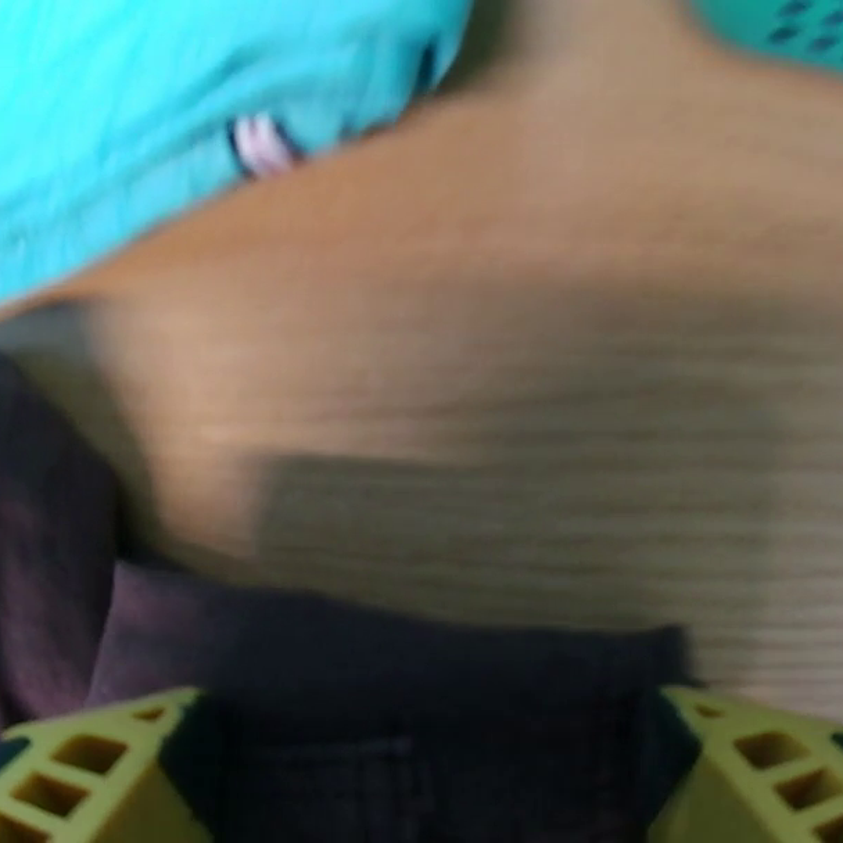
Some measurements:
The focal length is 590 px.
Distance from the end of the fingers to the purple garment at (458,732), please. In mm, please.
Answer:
~14 millimeters
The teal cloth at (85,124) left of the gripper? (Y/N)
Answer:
Y
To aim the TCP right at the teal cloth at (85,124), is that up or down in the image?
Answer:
up
